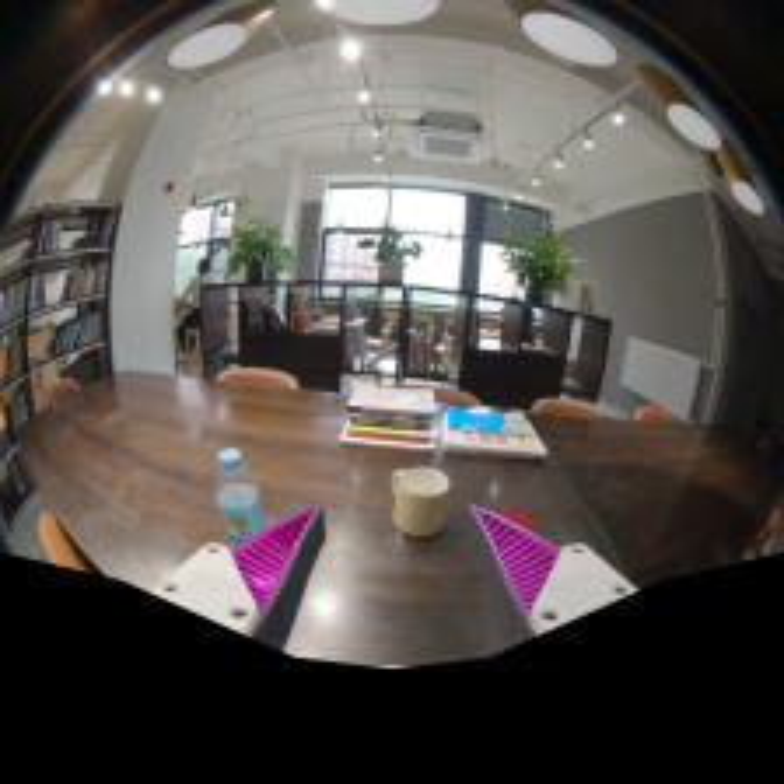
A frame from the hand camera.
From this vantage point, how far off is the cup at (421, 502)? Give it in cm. That's 44.1 cm.
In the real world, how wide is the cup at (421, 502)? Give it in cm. About 8.3 cm, judging by the image.
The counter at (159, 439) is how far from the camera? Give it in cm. It's about 64.2 cm away.
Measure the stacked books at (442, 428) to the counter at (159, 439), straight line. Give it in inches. Somewhere around 31.3 in.
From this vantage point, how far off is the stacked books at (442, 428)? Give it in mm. The depth is 830 mm.
